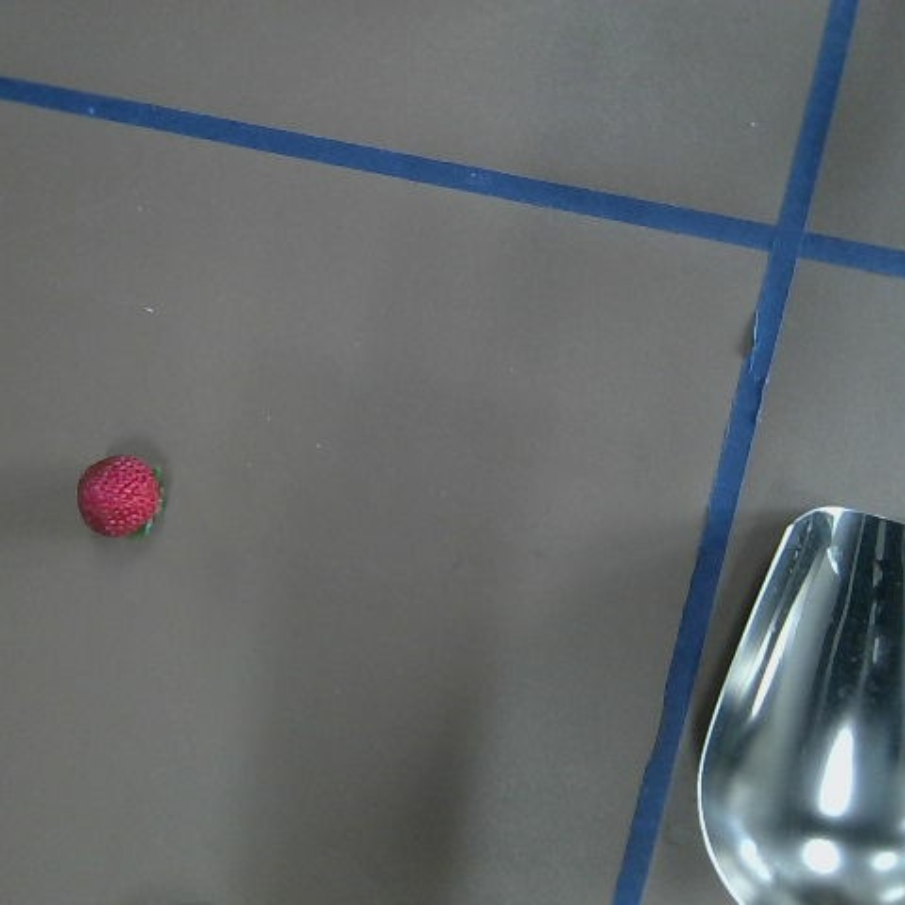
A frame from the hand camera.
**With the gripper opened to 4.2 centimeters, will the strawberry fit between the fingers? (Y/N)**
Y

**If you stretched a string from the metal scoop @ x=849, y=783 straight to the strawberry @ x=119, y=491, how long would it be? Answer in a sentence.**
The actual distance between the metal scoop @ x=849, y=783 and the strawberry @ x=119, y=491 is close to 28.3 centimeters.

